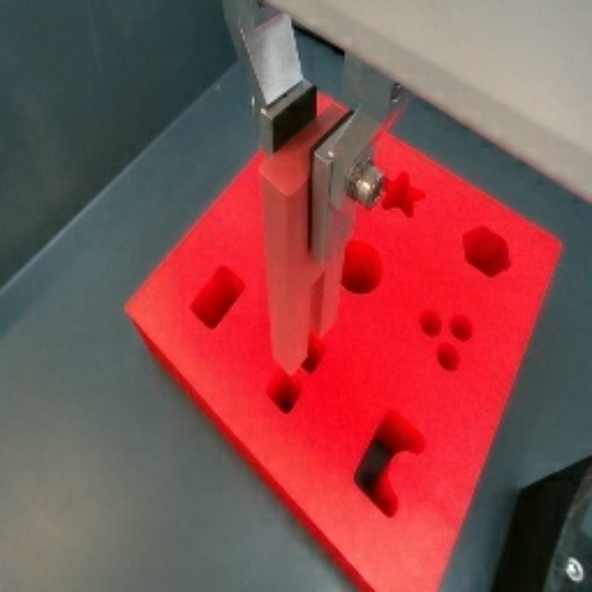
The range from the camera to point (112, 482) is 0.251 metres.
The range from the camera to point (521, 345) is 0.231 metres.
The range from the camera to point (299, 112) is 0.127 metres.
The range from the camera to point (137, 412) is 0.271 metres.
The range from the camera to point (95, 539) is 0.236 metres.
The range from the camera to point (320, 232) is 0.133 metres.
